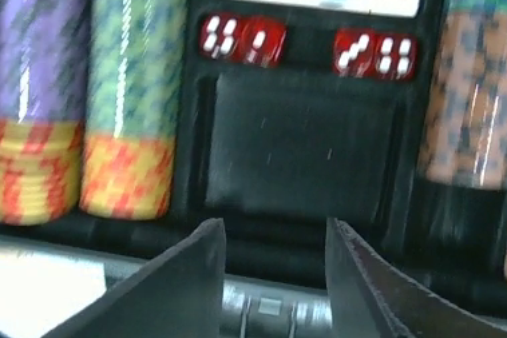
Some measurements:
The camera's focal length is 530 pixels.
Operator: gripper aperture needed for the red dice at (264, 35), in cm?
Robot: 1.9 centimetres, roughly.
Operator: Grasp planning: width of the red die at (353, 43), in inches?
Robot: I'd say 0.7 inches.
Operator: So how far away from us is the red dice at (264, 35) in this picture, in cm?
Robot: Roughly 23.2 centimetres from the viewpoint.
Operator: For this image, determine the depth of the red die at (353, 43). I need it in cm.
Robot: Estimated at 22.9 centimetres.
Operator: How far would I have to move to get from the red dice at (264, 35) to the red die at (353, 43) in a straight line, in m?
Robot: Around 0.040 metres.
